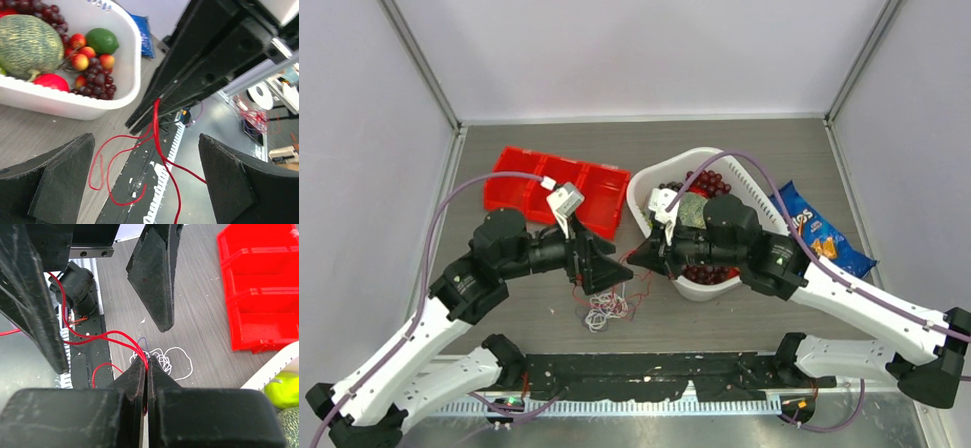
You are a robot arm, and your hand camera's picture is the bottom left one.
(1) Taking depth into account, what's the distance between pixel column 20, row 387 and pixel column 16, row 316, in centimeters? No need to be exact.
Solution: around 43 cm
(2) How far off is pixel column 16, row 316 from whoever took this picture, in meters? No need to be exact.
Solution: around 0.11 m
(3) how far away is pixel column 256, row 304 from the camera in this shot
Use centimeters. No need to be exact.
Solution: around 42 cm
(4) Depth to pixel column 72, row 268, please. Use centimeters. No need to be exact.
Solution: around 38 cm
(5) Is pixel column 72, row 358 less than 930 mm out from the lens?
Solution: yes
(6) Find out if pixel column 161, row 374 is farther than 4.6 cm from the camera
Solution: yes
